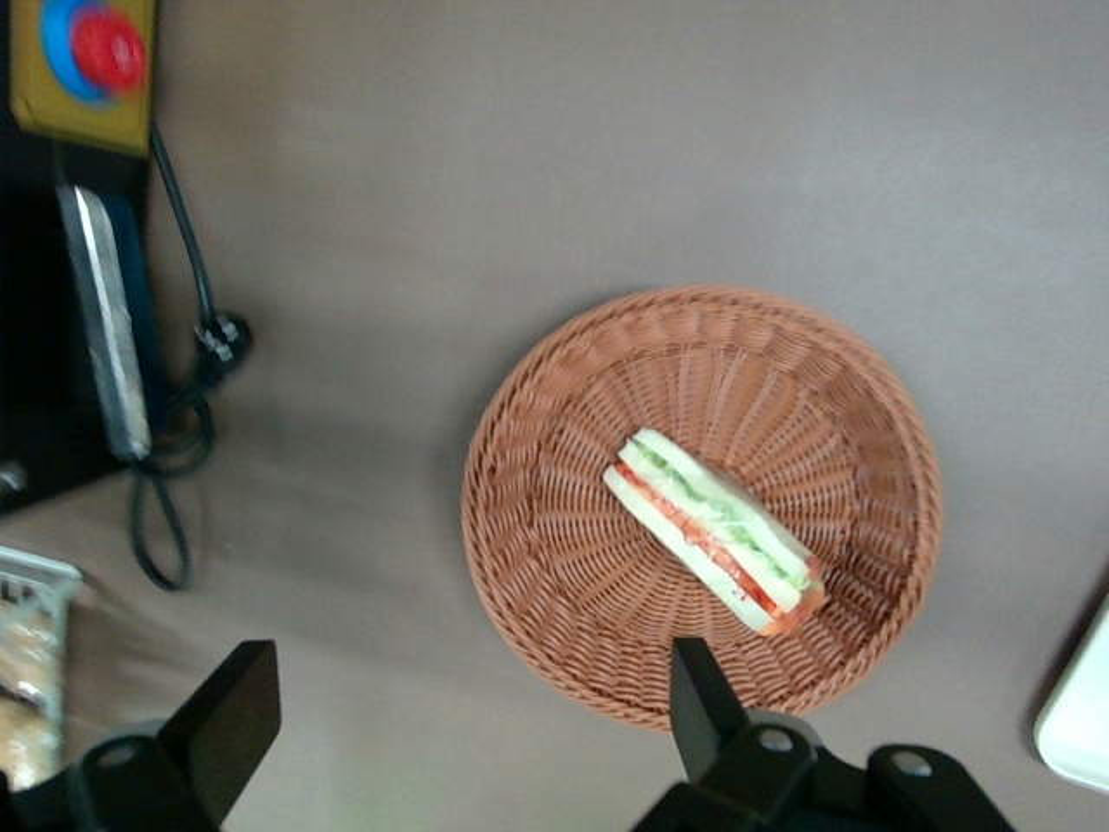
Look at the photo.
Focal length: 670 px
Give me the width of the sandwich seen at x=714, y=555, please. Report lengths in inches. 2.1 inches
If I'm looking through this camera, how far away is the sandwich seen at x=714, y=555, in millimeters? 372 millimeters
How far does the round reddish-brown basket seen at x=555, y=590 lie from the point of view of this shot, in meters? 0.480 meters
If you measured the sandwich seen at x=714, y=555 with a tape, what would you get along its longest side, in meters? 0.150 meters
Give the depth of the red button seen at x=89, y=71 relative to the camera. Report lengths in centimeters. 37.4 centimeters
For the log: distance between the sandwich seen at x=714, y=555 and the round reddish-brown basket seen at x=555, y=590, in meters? 0.147 meters
